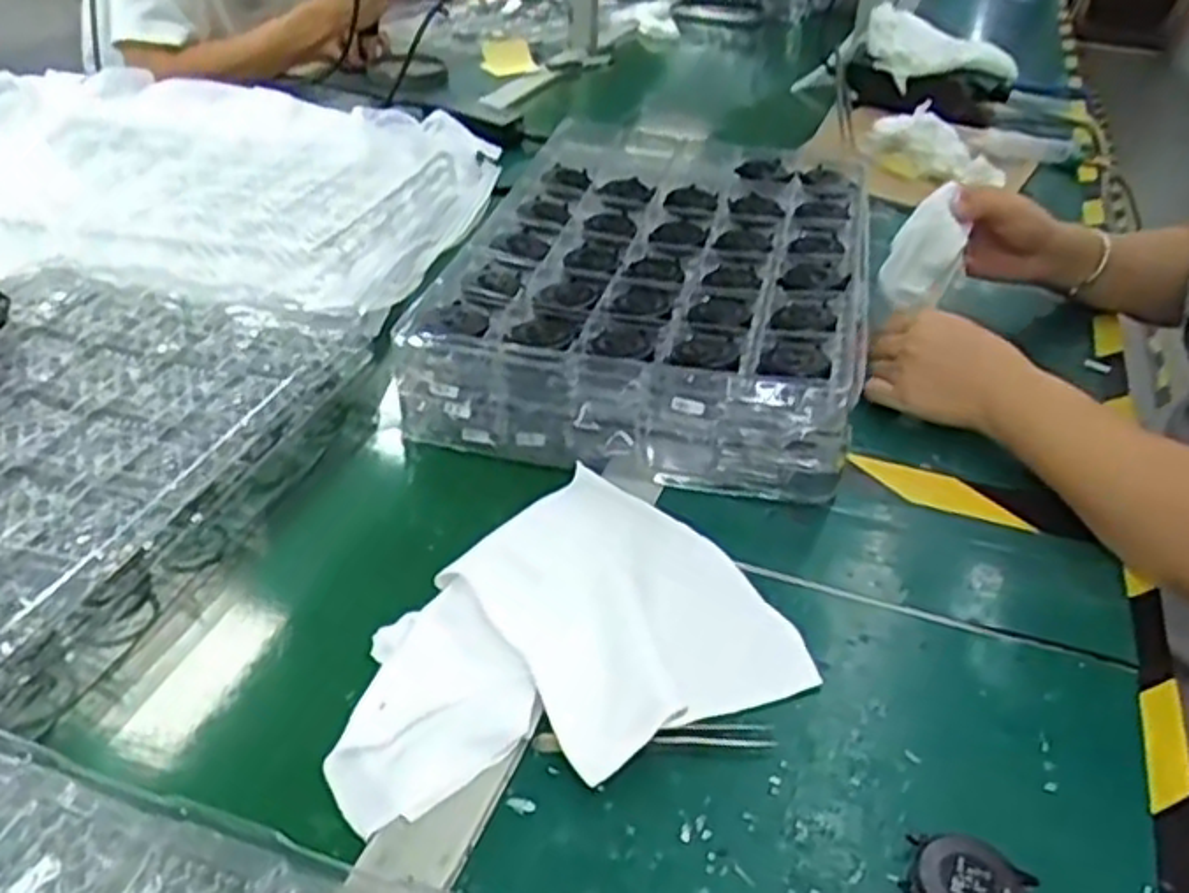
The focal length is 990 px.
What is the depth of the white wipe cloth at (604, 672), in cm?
51.6
